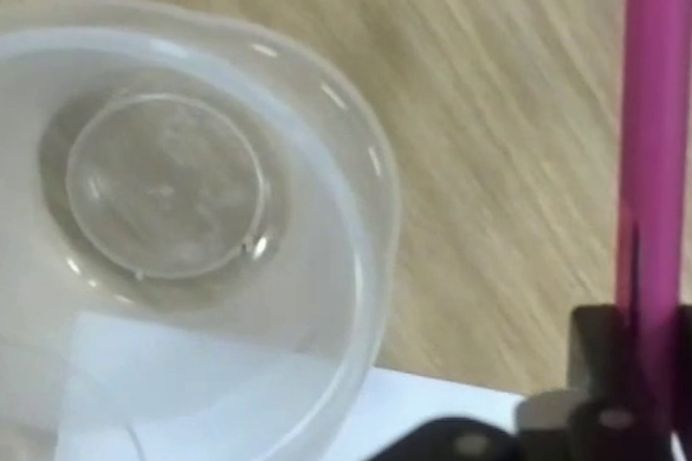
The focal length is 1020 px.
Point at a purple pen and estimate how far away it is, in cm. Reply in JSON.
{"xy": [659, 53], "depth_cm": 14.9}
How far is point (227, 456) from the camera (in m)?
0.201
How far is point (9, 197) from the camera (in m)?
0.225
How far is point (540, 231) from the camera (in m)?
0.250
